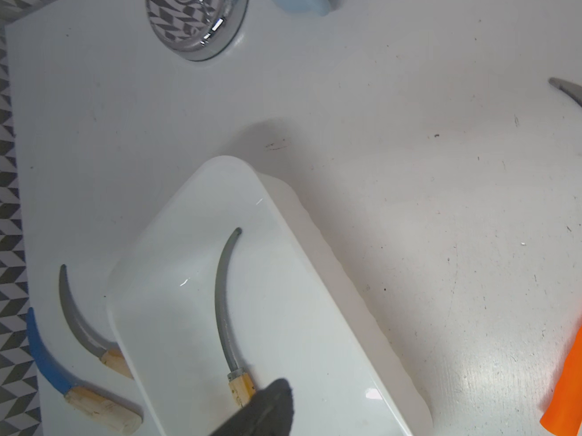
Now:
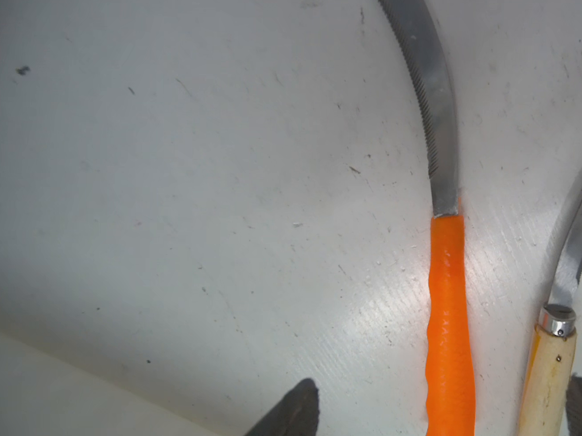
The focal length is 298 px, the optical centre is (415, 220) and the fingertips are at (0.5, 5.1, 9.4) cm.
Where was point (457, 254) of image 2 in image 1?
out of view
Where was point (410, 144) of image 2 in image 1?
out of view
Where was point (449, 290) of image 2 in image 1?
out of view
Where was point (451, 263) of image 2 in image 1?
out of view
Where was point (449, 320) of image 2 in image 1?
out of view
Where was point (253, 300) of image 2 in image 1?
[472, 276]
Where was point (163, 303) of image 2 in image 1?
[419, 258]
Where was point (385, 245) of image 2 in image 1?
[567, 273]
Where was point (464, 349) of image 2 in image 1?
out of view
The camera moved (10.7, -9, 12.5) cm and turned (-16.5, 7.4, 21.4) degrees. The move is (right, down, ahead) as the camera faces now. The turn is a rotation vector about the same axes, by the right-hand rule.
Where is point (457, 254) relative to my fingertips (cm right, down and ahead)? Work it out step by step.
In image 1: out of view, so can't triangulate
Depth ≈ 14.0 cm
Right of the camera = (x − centre x) × depth ÷ focal length = (457 − 415) × 14.0 ÷ 298 = 2.0 cm
Down from the camera = (y − centre y) × depth ÷ focal length = (254 − 220) × 14.0 ÷ 298 = 1.6 cm
Offset = (right, down, depth) − fingertips = (2.0, 1.6, 14.0) − (0.5, 5.1, 9.4) = (1.5, -3.5, 4.6) cm
Would the fingertips close on that exact spot? no
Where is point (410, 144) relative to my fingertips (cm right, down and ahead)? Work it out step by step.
In image 1: out of view, so can't triangulate
Depth ≈ 13.2 cm
Right of the camera ≈ -0.2 cm
Down from the camera ≈ -3.1 cm
Offset = (right, down, depth) − fingertips = (-0.2, -3.1, 13.2) − (0.5, 5.1, 9.4) = (-0.7, -8.2, 3.8) cm
Would the fingertips close on that exact spot? no
